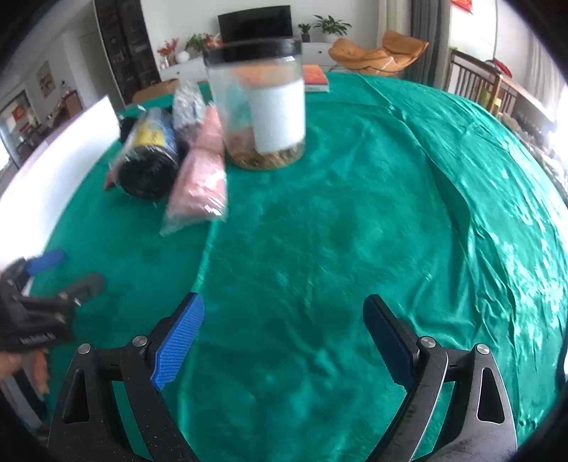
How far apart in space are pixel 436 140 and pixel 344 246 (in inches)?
9.00

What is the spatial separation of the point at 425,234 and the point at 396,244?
30mm

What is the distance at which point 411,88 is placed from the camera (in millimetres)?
369

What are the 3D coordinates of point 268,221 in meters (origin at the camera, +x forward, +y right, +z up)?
(0.164, -0.010, 0.010)

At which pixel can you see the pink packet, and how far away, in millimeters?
(202, 177), 156 millimeters

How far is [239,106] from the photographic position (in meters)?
0.151

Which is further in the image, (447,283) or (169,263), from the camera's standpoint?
(169,263)

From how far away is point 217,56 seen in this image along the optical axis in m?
0.113

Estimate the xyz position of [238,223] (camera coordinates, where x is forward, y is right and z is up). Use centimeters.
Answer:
(16.5, -3.3, 0.9)

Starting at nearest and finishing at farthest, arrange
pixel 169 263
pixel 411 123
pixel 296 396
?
pixel 296 396 → pixel 169 263 → pixel 411 123

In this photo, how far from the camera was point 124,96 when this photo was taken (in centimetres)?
217.8

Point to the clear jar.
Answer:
(263, 102)

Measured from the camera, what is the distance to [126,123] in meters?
0.211

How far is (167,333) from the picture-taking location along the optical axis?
0.245ft

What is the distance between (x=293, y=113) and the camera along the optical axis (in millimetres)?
164

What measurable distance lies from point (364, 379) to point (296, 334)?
0.156ft

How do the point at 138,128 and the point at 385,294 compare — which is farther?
the point at 138,128

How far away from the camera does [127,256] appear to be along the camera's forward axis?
0.156 m

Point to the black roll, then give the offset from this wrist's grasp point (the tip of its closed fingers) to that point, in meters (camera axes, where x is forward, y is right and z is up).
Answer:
(149, 159), offset (0.022, -0.111, 0.099)

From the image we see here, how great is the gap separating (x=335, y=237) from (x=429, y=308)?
3.27 inches
